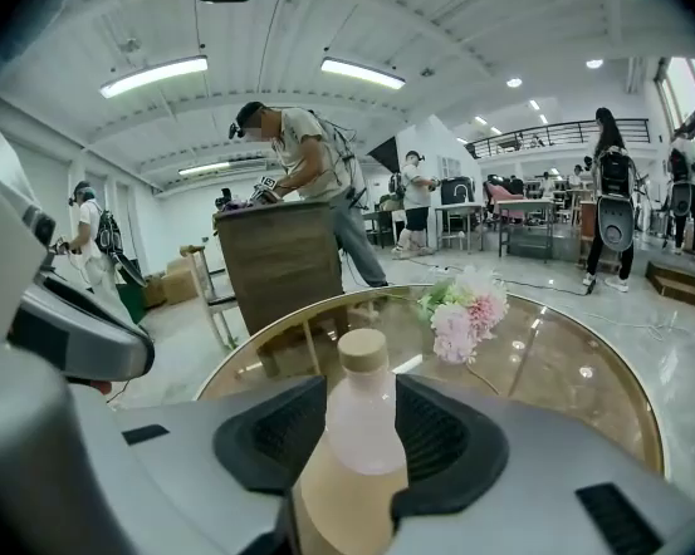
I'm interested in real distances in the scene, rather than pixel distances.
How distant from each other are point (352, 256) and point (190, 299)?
2854mm

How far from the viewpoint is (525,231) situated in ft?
6.392

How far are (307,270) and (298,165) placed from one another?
0.720m

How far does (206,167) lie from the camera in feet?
10.832

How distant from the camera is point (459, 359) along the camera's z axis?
185mm

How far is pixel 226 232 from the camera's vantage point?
0.635 metres

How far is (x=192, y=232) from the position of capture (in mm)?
4208

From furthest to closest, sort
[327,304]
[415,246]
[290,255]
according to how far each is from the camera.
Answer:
[415,246] > [290,255] > [327,304]

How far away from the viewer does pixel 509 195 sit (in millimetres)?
2280

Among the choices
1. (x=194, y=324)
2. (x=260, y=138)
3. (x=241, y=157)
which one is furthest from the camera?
(x=241, y=157)

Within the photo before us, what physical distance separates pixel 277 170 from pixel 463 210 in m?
4.520

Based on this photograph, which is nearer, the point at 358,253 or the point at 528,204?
the point at 358,253

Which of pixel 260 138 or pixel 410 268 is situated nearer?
pixel 260 138

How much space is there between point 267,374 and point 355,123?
4.517 metres

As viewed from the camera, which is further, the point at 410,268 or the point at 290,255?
the point at 410,268

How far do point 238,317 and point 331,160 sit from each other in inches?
62.36

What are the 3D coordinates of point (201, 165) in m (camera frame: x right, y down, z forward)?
(-3.315, -2.532, 3.366)

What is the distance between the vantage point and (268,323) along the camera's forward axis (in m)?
0.772

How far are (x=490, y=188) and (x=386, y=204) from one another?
217.0 centimetres

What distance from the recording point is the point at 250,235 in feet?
2.226

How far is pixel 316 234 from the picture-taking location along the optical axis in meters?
0.802

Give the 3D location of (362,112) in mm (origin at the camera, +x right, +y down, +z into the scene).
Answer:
(221, -2864, 2681)

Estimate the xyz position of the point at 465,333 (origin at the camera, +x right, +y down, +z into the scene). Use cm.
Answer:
(13.5, 6.4, 18.9)
